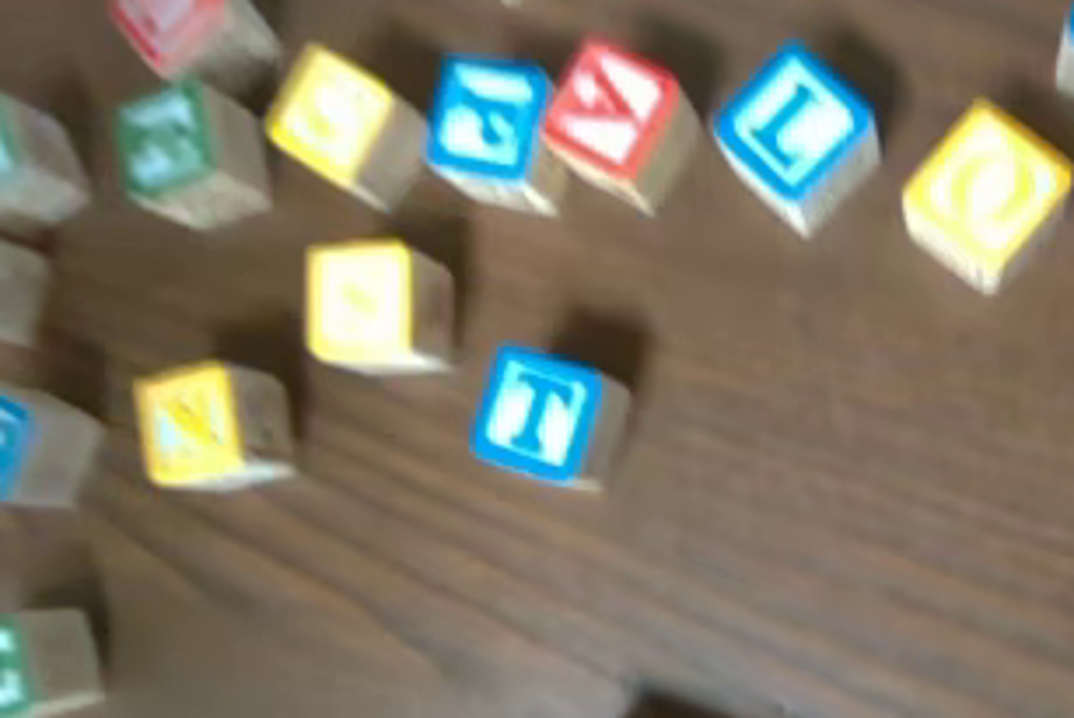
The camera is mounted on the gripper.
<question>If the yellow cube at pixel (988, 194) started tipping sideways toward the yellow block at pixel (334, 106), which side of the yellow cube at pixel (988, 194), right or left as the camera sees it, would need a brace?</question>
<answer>left</answer>
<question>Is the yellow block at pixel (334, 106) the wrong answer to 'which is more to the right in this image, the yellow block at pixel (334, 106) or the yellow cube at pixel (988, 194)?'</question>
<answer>yes</answer>
